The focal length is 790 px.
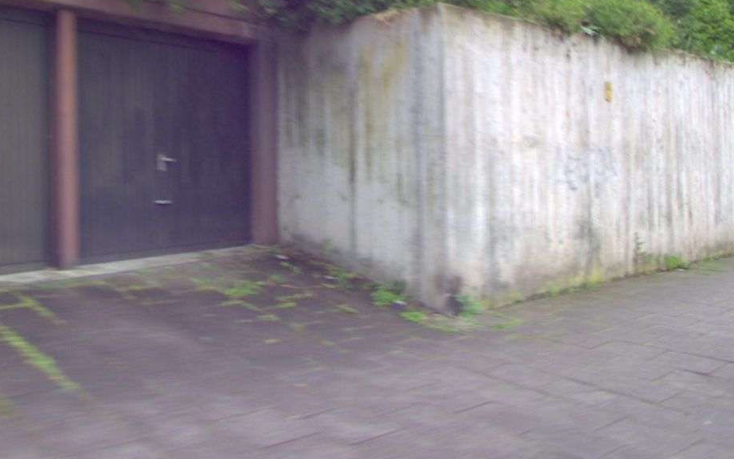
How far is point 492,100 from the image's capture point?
748 centimetres

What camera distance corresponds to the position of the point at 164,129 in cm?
790

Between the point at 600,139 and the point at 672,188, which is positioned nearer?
the point at 600,139

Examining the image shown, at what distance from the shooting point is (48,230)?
22.4ft

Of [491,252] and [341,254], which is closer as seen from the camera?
[491,252]

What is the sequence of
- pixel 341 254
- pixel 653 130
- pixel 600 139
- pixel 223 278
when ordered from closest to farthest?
pixel 223 278
pixel 341 254
pixel 600 139
pixel 653 130

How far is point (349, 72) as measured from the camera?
7.94 metres

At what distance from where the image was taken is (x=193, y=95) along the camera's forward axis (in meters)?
8.22

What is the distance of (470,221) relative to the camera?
727 cm

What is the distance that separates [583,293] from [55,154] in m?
5.40

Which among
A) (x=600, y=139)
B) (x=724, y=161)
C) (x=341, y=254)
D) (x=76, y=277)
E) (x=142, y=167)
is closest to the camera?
(x=76, y=277)

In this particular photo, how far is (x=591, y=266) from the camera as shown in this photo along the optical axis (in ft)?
29.1

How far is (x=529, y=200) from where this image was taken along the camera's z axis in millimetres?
7981

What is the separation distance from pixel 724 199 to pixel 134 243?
8278mm

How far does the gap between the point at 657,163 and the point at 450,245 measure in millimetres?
4214

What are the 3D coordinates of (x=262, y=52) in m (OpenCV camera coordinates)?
(-1.19, -1.93, 8.81)

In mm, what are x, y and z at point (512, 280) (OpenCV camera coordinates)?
(1344, 449, 7764)

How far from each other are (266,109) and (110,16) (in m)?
2.27

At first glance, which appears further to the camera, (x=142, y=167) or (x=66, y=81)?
(x=142, y=167)

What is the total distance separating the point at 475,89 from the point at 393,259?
1.70m

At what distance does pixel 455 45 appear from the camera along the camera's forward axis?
23.1 ft

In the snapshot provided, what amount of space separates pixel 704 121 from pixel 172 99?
7.20 metres

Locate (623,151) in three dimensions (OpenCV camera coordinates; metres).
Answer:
(2.90, -0.88, 9.40)
